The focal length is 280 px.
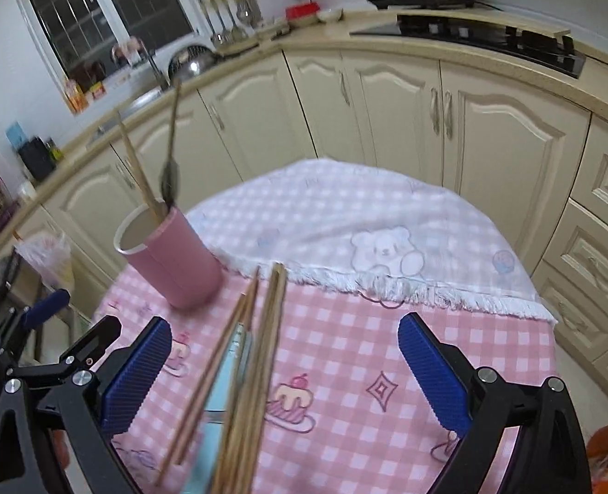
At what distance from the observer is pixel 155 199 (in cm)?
28.8

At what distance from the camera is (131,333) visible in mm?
310

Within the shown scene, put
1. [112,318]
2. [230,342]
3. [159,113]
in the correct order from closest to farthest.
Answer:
1. [112,318]
2. [230,342]
3. [159,113]

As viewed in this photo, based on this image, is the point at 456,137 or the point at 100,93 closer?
the point at 456,137

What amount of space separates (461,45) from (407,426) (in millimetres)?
772

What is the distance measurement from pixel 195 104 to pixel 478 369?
1250 millimetres

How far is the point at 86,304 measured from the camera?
1.191 m

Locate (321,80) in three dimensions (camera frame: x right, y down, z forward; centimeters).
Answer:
(8.2, -67.5, 102.0)

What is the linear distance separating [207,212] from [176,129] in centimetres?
83.9

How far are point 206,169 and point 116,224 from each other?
19.84 inches

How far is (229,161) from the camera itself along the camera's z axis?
1.262 m

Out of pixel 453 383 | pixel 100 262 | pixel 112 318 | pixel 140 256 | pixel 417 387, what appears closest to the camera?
pixel 453 383

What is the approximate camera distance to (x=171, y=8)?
112.1 centimetres

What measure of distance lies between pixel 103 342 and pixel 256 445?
0.489 feet

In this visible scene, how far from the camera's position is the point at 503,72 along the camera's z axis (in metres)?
0.412

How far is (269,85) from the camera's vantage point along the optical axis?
3.768 ft

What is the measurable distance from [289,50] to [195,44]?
54.2cm

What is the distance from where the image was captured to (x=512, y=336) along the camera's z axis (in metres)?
0.193

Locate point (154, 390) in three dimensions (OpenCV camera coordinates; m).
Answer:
(-0.159, 0.160, 0.251)

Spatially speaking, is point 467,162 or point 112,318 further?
point 467,162

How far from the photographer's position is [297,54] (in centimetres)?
100.8

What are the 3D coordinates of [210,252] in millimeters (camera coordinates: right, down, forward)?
(-113, 8, 333)

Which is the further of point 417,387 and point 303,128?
point 303,128
